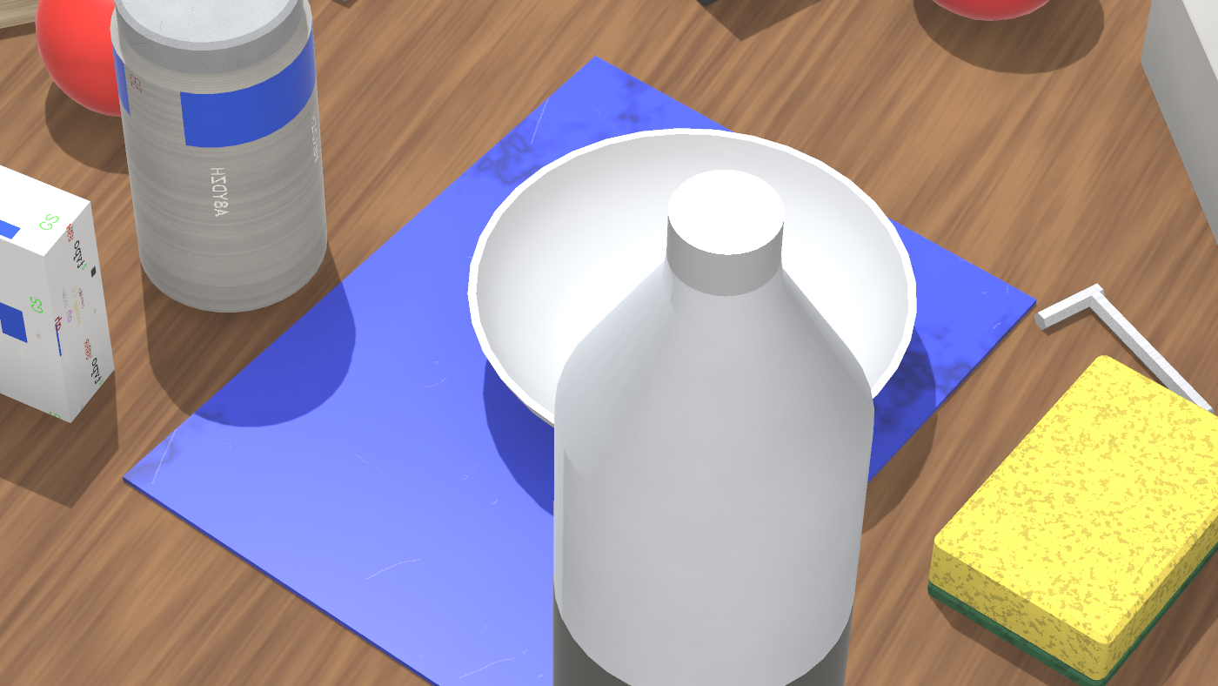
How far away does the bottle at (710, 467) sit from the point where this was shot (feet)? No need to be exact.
3
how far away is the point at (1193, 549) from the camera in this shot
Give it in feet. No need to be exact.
4
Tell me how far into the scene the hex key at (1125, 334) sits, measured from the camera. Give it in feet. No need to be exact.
4
